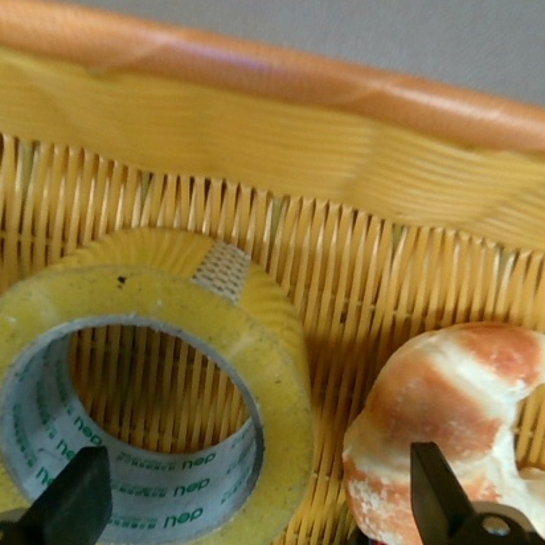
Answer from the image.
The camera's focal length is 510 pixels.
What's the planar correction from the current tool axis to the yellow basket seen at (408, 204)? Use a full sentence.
The sideways and vertical offset from the gripper's axis to the yellow basket is 0.046 metres to the right and 0.079 metres up.
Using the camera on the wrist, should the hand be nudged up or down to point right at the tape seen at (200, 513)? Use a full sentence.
To point right at the tape seen at (200, 513), the image-frame shift for the gripper is down.
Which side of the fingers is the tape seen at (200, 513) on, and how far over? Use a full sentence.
The side offset from the fingertips to the tape seen at (200, 513) works out to 0.021 metres to the left.
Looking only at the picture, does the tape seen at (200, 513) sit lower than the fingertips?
Yes.
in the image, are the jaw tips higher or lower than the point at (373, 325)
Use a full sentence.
In the image, the jaw tips appear lower than the point at (373, 325).
